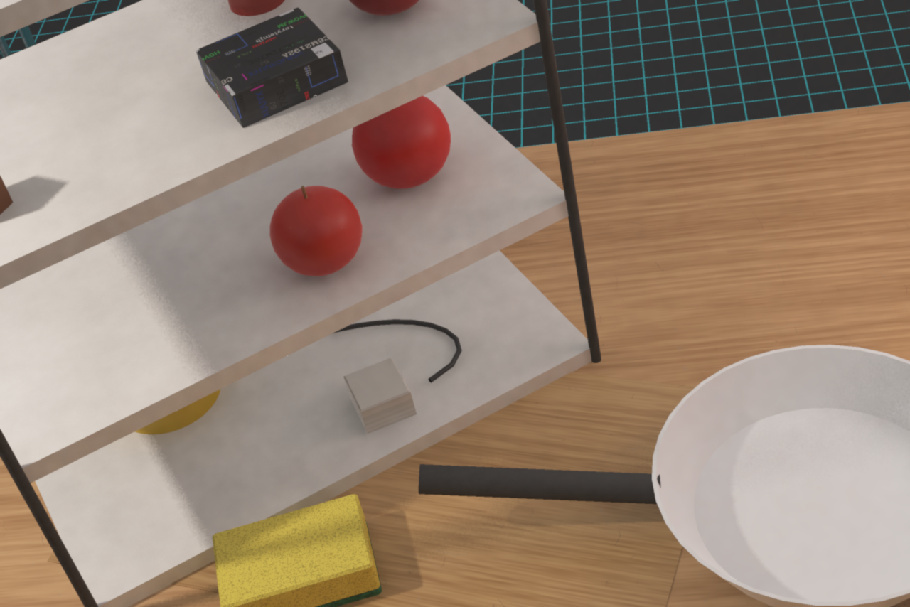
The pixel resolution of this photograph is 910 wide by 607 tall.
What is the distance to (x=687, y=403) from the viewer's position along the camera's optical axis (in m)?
1.117

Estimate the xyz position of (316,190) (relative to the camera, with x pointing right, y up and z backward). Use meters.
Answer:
(-0.100, 0.082, -1.078)

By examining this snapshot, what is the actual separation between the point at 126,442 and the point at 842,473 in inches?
22.46

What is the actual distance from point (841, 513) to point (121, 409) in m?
0.512

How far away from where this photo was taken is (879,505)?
3.494 ft

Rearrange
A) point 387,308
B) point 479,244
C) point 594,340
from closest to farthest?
1. point 479,244
2. point 594,340
3. point 387,308

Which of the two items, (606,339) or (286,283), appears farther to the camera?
(606,339)

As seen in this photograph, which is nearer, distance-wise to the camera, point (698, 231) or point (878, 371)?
point (878, 371)

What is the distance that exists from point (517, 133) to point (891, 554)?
1874 mm

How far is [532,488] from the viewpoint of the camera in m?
1.065

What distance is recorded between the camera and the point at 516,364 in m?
1.219

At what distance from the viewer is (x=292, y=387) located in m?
1.246

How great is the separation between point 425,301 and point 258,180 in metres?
0.189

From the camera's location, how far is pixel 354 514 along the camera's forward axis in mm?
1104

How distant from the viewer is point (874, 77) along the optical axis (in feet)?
9.068

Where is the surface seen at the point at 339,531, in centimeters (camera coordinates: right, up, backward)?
(-8.4, -16.7, -109.5)

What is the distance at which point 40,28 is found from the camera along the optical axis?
3464mm
